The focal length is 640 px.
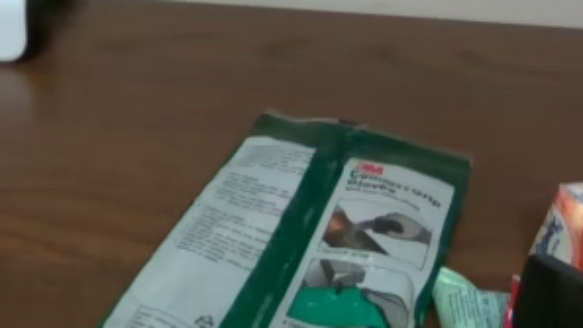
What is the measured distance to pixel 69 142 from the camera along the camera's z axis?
15.86 inches

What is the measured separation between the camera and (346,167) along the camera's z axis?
0.39 m

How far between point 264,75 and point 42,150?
0.18 meters

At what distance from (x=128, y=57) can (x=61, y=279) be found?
23.7cm

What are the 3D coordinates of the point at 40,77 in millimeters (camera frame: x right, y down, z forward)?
(-192, -65, 461)

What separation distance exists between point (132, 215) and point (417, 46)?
0.32 m

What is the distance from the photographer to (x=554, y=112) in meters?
0.50

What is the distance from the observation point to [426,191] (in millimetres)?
374

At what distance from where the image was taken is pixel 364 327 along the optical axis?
0.29 m

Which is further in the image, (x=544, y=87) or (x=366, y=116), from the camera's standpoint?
(x=544, y=87)

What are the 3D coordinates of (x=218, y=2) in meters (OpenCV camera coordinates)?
(-0.069, -0.153, 0.593)

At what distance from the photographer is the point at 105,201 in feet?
1.19

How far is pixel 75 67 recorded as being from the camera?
47.7cm

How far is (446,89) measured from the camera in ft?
1.68

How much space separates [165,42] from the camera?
0.53 metres

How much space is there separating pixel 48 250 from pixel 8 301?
37 mm

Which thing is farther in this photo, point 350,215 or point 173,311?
point 350,215

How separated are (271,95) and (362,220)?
161mm

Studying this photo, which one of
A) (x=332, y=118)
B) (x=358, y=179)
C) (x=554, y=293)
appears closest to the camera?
(x=554, y=293)

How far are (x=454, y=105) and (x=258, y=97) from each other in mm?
144

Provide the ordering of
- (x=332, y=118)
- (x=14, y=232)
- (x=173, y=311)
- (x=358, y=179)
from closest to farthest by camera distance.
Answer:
(x=173, y=311), (x=14, y=232), (x=358, y=179), (x=332, y=118)

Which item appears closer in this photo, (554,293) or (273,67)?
(554,293)

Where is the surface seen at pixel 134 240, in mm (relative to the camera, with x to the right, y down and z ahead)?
(-85, 41, 341)
